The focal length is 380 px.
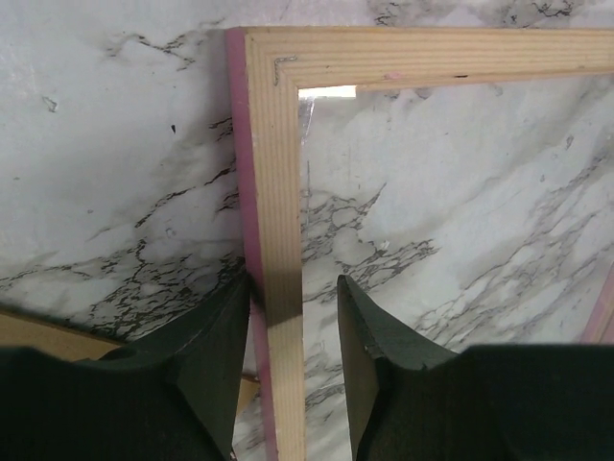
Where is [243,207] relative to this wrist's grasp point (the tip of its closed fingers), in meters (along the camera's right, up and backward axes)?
(-0.017, 0.029, 0.014)

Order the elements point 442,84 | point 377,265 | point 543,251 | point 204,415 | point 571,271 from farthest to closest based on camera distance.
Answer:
point 571,271 > point 543,251 > point 377,265 > point 442,84 > point 204,415

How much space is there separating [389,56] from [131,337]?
134mm

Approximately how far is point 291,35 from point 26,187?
8.6cm

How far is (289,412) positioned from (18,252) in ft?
0.409

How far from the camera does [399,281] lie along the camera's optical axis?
0.645ft

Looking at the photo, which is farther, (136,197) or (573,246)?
(573,246)

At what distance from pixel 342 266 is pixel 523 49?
0.114m

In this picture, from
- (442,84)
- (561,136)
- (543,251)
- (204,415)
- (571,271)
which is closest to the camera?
(204,415)

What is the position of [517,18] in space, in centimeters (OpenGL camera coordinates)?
(9.0, 9.3, -16.0)

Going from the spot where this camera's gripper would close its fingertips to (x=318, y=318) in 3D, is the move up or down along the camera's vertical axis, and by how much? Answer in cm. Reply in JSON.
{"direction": "down", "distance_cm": 2.1}

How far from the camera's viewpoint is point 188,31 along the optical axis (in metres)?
0.108

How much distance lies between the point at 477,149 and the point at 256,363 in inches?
5.76

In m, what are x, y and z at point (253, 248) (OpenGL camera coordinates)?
(-0.020, -0.005, -0.135)

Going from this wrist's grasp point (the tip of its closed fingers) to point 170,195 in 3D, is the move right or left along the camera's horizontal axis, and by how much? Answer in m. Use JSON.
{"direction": "left", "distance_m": 0.040}

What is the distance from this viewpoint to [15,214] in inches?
4.21

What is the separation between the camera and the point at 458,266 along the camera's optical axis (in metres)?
0.215

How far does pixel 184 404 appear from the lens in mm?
73

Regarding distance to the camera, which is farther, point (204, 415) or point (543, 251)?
point (543, 251)

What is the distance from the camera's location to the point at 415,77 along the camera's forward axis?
0.129 m

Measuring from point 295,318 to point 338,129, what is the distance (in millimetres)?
75

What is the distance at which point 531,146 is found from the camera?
20.1 cm

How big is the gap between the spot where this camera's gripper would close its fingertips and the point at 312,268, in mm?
19

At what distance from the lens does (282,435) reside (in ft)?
0.584

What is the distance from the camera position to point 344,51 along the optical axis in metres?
0.113

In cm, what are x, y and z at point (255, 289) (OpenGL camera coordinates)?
(-2.1, -2.1, -14.4)

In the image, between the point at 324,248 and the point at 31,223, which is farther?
the point at 324,248
